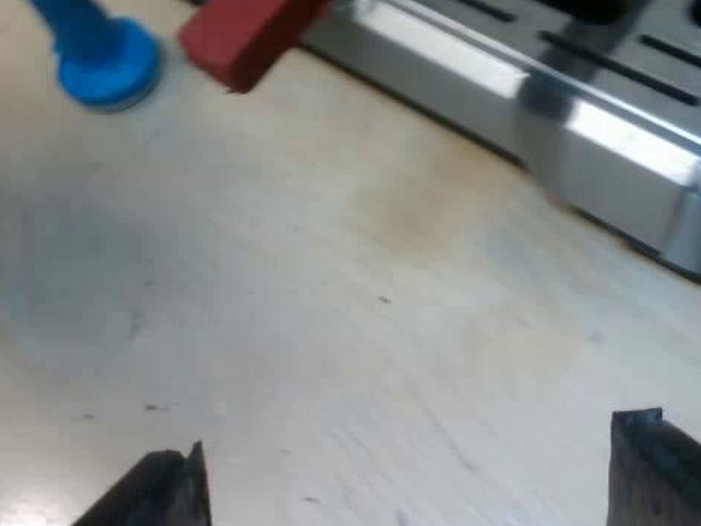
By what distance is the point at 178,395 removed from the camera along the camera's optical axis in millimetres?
377

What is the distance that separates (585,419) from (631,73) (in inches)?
5.02

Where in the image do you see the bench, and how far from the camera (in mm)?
(340,313), 378 mm

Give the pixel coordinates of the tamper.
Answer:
[93,36]

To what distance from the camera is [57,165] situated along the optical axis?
45.0cm

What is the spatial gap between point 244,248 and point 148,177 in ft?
0.217

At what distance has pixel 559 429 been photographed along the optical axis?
1.099ft

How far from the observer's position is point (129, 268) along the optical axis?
41.3 cm

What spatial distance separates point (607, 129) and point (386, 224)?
106 millimetres

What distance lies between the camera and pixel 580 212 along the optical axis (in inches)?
14.83

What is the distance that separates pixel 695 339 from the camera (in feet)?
1.114

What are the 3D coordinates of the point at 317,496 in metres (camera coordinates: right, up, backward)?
(-0.012, -0.089, -0.344)

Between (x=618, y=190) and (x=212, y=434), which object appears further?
(x=212, y=434)

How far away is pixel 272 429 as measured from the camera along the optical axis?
1.183 feet

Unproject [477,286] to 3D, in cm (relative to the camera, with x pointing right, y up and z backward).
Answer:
(5.2, -0.9, -37.0)

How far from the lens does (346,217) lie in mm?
400

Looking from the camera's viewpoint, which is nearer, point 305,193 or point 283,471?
point 283,471

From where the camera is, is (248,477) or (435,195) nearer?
(248,477)

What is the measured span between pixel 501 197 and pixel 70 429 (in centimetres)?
20.4
